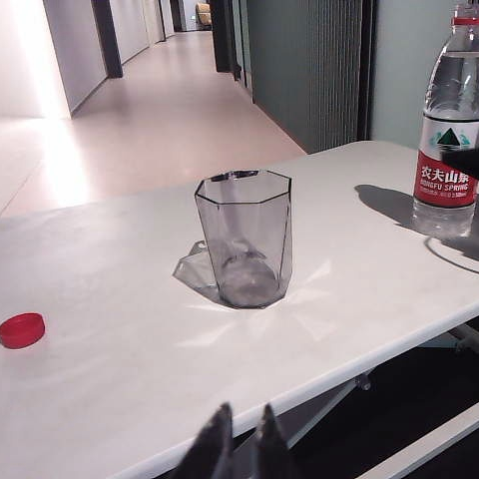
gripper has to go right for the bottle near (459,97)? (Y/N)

Y

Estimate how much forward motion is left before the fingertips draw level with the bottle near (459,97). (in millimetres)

About 383 millimetres, forward only.

